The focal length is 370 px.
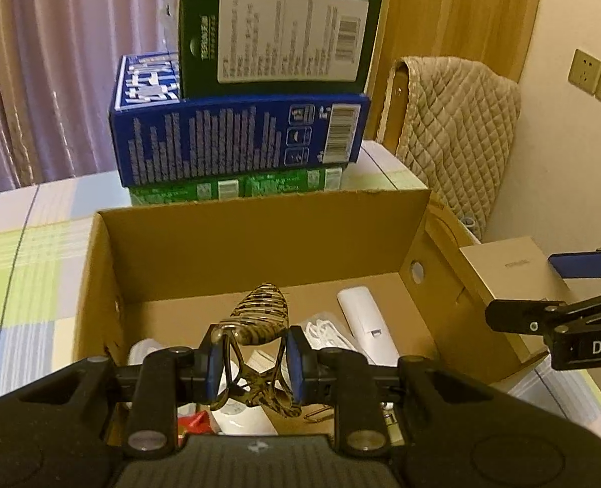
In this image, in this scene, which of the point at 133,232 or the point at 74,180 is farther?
the point at 74,180

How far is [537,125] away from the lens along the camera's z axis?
0.806 metres

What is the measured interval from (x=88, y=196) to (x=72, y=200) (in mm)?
27

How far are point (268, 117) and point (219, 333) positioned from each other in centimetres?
29.6

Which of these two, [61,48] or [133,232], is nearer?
[133,232]

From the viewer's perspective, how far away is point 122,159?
1.106ft

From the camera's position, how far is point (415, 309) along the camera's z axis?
16.80 inches

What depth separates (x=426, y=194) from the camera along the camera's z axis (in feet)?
1.250

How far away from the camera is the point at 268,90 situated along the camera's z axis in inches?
14.01

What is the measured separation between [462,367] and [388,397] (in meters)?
0.294

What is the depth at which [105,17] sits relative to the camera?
3.134 ft

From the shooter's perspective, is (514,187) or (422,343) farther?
(514,187)

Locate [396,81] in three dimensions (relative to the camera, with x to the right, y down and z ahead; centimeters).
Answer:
(18.2, -29.7, 63.1)

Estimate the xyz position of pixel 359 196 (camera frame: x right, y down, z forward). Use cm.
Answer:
(5.7, -4.5, 35.7)

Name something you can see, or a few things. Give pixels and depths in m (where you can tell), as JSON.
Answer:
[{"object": "tortoiseshell hair clip", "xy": [260, 320], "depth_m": 0.140}, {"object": "open cardboard box", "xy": [256, 230], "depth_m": 0.348}, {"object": "white cable", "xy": [324, 333]}, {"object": "blue box", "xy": [236, 135], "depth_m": 0.372}, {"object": "checked cloth", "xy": [0, 286], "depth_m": 0.348}, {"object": "flat green box", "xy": [236, 188]}]

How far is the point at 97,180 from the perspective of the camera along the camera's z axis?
524mm

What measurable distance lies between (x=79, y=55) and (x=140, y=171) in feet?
3.411

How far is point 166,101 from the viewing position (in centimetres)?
32.6
